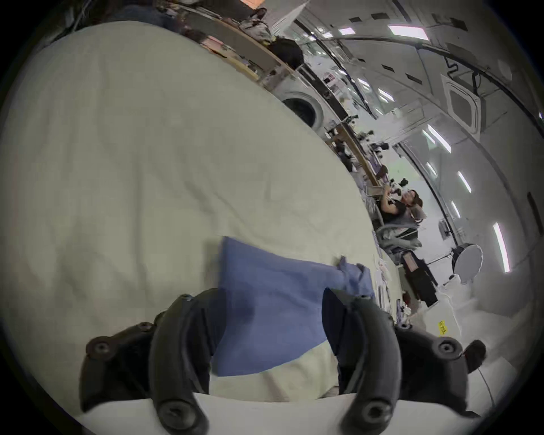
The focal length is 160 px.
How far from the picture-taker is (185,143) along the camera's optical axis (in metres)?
0.178

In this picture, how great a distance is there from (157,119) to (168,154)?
0.068m

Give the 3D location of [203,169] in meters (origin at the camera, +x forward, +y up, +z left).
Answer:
(0.185, 0.061, 0.086)

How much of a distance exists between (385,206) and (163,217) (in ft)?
5.925

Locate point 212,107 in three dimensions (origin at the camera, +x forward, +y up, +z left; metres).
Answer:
(0.257, 0.220, 0.118)

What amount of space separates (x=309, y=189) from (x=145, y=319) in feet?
1.317

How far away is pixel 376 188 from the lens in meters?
1.517

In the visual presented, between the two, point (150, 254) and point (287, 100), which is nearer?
point (150, 254)

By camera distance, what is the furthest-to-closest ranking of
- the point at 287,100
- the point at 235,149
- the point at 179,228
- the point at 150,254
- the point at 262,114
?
the point at 287,100, the point at 262,114, the point at 235,149, the point at 179,228, the point at 150,254

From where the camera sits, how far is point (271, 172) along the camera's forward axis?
0.298 m

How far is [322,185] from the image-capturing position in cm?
50.2

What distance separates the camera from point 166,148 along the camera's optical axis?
6.09 inches

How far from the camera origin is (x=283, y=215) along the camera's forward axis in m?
0.267

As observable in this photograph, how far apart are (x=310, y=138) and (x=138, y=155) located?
29.70 inches

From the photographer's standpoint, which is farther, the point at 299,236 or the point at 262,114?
the point at 262,114

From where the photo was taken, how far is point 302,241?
273 millimetres

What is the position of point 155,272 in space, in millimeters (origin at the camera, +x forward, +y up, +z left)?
(106, -45, 96)

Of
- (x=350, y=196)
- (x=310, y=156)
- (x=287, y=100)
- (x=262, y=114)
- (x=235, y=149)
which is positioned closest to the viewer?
(x=235, y=149)

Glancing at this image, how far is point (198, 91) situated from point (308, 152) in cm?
43.7

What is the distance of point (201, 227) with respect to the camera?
156 millimetres

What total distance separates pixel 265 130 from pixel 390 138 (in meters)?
7.046

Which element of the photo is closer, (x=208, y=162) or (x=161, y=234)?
(x=161, y=234)

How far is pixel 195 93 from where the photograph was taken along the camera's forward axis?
9.34 inches
